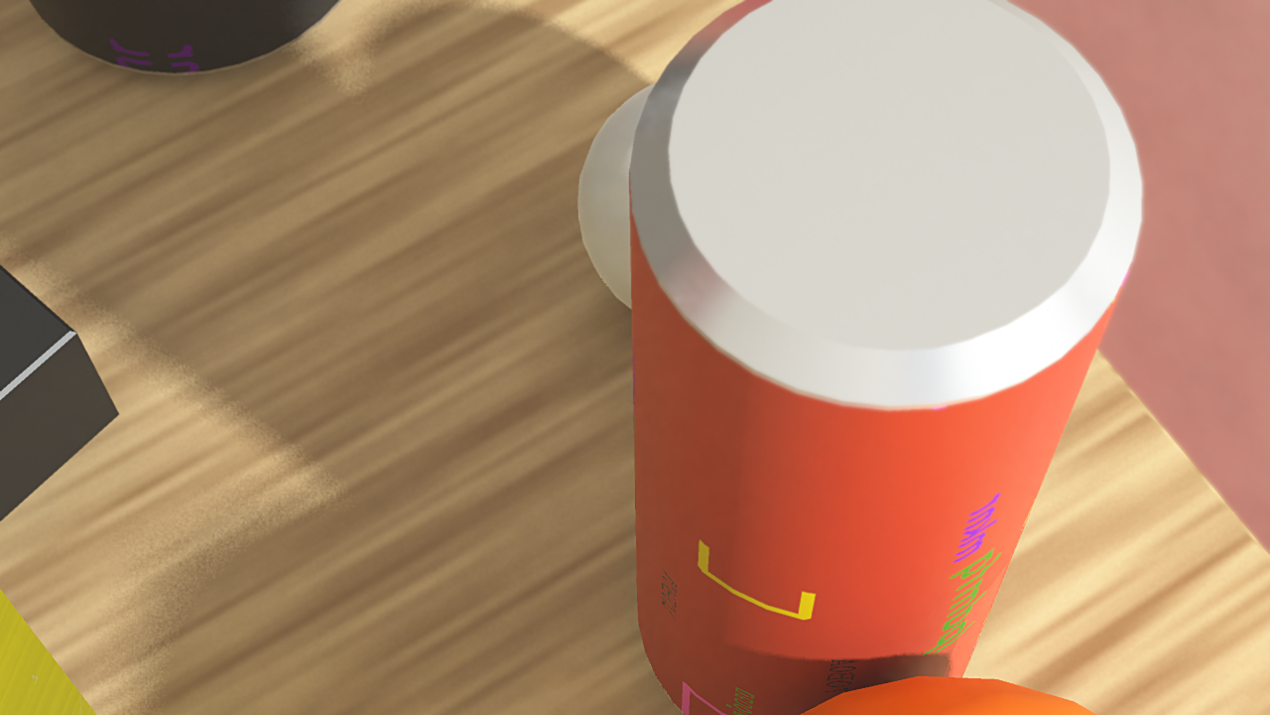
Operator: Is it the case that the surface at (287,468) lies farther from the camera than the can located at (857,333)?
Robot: Yes
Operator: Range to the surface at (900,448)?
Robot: Maybe 216 mm.
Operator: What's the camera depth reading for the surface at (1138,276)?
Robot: 863 mm or so.
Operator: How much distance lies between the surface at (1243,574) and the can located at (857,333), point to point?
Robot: That's roughly 156 mm.
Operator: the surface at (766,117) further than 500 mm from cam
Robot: No
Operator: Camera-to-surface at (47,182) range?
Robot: 372 mm, roughly.
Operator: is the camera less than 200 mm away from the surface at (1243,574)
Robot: No
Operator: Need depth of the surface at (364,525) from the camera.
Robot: The surface at (364,525) sits about 342 mm away.
